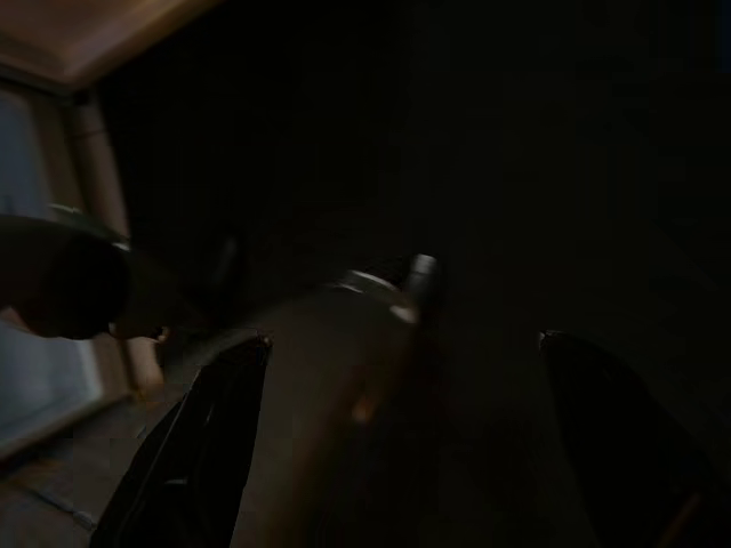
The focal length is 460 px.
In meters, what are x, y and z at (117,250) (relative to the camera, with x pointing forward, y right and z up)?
(0.352, -0.191, 0.014)

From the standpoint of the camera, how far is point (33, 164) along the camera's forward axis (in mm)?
738

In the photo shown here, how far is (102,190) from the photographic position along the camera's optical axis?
795mm

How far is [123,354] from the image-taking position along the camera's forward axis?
721mm

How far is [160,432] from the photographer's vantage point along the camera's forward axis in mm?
75

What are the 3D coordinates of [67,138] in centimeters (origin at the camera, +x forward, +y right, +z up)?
(78.3, -50.9, 22.3)

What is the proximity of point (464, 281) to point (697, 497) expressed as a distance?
20.75 inches

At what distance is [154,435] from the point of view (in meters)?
0.075

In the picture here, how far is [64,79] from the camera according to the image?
0.753m

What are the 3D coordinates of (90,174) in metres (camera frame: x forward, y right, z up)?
(0.798, -0.479, 0.165)

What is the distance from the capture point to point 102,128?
0.791 meters

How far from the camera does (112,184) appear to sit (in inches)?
31.38

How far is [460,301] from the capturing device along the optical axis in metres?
0.588
